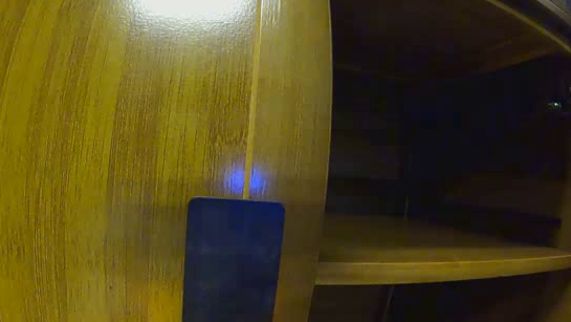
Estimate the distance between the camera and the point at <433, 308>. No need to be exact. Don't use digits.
thirty-five centimetres
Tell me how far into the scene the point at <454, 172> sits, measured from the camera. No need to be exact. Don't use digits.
thirty-six centimetres
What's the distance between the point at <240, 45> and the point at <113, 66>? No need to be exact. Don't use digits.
five centimetres
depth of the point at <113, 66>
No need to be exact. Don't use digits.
twelve centimetres
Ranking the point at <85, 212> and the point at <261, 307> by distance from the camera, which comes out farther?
the point at <85, 212>
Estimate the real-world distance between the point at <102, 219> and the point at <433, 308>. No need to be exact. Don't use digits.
thirty-nine centimetres
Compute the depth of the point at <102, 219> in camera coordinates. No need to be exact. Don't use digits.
eleven centimetres
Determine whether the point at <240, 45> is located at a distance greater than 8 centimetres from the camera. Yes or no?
yes
